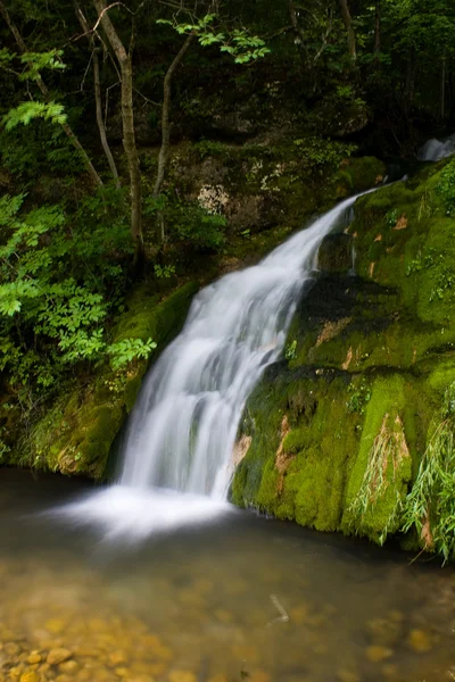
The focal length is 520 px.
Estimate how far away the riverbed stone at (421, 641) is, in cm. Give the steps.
Opposite edges: (408, 640), (431, 640)
Real span ~ 13.7 cm
Span in pixels = 431 - 408 = 23 px
Distance = focal length * real span / span in pixels = 520 * 13.7 / 23 = 309.7 cm
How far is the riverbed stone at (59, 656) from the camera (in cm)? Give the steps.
Opposite edges: (46, 662), (71, 651)
Real span ~ 15.5 cm
Span in pixels = sqrt((71 - 46)**2 + (662 - 651)**2) = 27 px
Distance = focal length * real span / span in pixels = 520 * 15.5 / 27 = 298.5 cm
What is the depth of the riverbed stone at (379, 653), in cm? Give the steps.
Opposite edges: (365, 653), (393, 653)
Real span ~ 15.8 cm
Span in pixels = 393 - 365 = 28 px
Distance = focal length * real span / span in pixels = 520 * 15.8 / 28 = 293.4 cm
